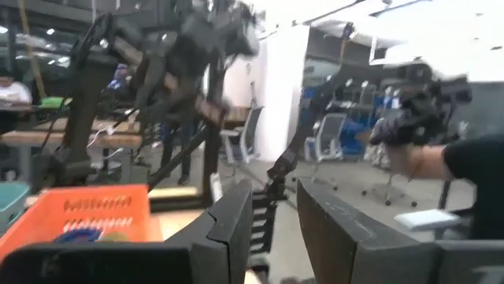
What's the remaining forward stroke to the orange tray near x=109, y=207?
Around 19.5 cm.
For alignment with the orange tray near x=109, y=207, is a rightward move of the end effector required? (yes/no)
No.
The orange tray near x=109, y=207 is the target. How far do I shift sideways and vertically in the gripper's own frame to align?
Left 20.6 cm; down 14.1 cm.
